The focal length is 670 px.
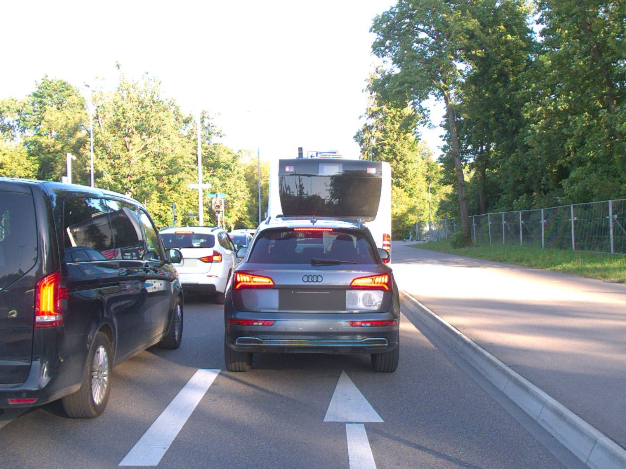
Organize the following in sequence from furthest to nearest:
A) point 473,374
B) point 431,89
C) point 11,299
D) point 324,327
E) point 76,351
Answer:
point 431,89 > point 473,374 > point 324,327 > point 76,351 > point 11,299

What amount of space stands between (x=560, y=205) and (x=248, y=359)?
29309 millimetres

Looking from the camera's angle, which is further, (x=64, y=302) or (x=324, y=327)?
(x=324, y=327)

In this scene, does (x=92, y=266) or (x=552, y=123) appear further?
(x=552, y=123)

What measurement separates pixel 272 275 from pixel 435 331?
14.4 ft

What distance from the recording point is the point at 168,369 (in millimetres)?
7389

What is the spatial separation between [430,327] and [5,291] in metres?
7.23

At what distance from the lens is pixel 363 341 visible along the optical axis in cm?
646

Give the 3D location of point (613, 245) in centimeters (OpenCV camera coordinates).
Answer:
(1055, 37, 2309)

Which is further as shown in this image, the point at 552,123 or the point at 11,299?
the point at 552,123

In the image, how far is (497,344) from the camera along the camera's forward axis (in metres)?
7.86

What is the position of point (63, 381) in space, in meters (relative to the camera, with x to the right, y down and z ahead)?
(-1.73, 0.98, 4.70)

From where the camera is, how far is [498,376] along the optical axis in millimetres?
6830

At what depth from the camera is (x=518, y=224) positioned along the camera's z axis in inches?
1525

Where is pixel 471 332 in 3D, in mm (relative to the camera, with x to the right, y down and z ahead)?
(2114, 1249, 8854)

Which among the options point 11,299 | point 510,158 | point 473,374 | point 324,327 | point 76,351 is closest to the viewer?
point 11,299

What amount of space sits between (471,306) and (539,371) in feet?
17.2

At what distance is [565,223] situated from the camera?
29.1m

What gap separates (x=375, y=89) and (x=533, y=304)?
32687mm

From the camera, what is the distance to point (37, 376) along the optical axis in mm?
4503

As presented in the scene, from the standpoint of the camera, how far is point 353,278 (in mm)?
6528

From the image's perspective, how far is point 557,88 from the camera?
34.5 meters

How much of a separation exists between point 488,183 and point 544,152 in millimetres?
19605
